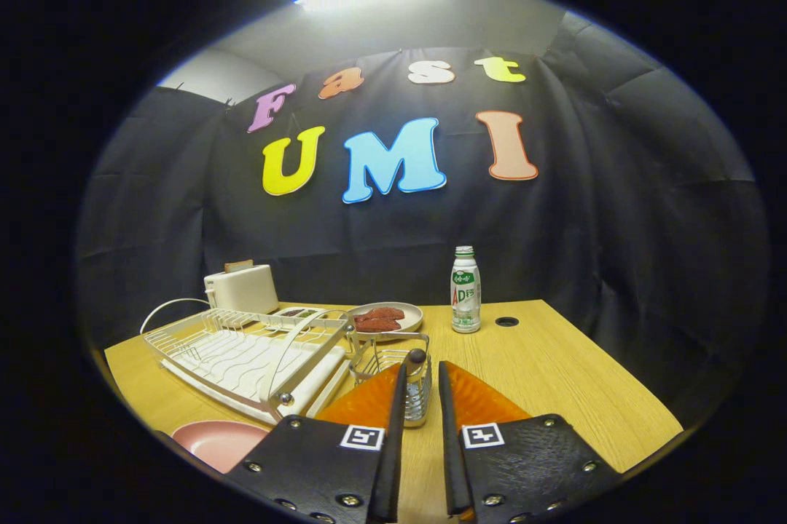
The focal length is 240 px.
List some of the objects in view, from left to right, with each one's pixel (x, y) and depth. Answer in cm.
white toaster: [251, 290], 55.0 cm
yellow letter U: [275, 183], 73.2 cm
brown food item: [378, 324], 50.0 cm
white plate: [412, 319], 55.5 cm
blue letter M: [413, 146], 63.9 cm
white green bottle: [465, 280], 44.9 cm

